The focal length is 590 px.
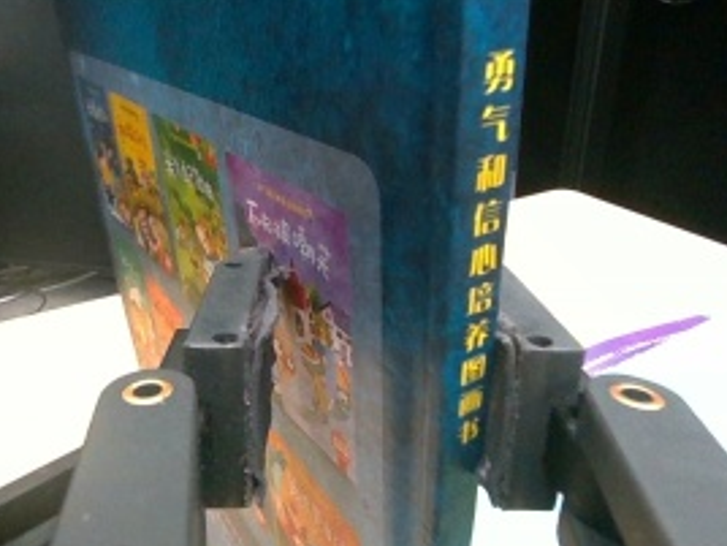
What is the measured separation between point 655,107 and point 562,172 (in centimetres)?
26.9

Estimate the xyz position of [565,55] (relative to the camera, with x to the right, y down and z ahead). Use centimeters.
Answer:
(51.8, -56.3, 157.3)

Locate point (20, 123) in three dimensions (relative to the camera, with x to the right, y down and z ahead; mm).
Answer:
(-995, -434, 1596)

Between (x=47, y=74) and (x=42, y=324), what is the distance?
4.177 ft

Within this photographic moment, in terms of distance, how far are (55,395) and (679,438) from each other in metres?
0.460

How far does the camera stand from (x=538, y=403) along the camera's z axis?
0.077 meters

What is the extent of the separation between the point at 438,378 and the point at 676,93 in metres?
1.712

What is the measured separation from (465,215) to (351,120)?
0.75 inches

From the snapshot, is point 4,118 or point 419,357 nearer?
point 419,357

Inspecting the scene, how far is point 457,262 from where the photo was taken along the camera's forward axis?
0.219 feet

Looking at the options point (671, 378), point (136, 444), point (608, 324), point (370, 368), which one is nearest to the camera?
point (136, 444)

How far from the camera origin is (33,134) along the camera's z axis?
160.1 cm

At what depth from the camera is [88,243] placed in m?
1.751

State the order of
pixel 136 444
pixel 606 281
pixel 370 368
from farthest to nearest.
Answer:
pixel 606 281 > pixel 370 368 > pixel 136 444

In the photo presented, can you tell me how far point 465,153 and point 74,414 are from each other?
43.1 cm

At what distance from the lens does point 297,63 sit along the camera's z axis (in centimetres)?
7.9

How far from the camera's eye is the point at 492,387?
7.8cm

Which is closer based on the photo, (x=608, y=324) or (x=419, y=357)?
(x=419, y=357)

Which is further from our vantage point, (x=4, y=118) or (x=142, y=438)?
(x=4, y=118)

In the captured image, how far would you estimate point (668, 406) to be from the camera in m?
0.073

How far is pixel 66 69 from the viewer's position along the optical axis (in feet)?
4.852

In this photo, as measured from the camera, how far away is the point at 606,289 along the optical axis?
0.576 meters

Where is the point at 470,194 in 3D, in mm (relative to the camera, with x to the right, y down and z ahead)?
(11, -8, 64)
